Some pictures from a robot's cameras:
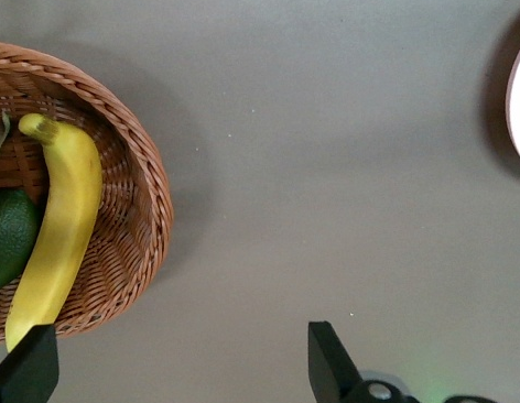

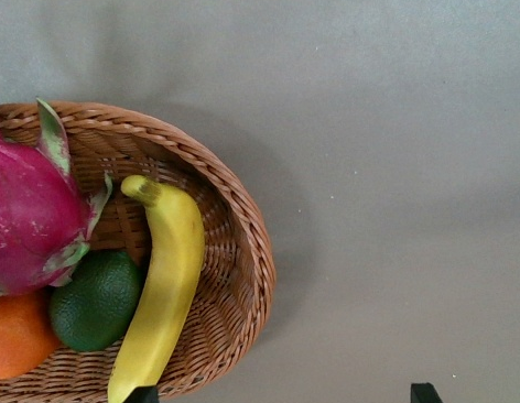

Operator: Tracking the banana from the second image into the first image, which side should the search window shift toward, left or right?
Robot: Left.
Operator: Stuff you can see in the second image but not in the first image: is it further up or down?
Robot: Up.
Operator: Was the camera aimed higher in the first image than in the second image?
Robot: No.
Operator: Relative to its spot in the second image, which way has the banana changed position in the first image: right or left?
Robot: Left.
